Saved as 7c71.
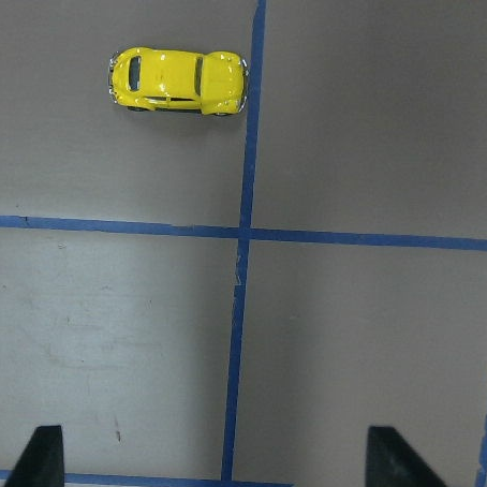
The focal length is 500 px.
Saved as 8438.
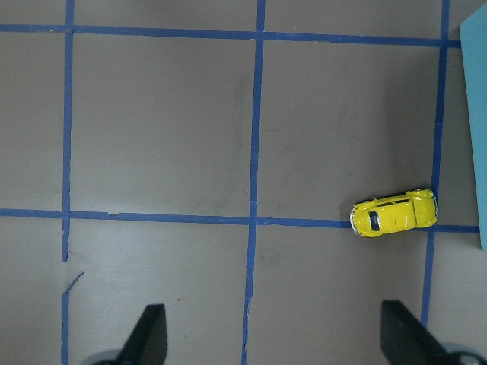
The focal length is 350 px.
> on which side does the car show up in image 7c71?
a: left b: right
a
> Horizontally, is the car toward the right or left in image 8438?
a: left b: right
b
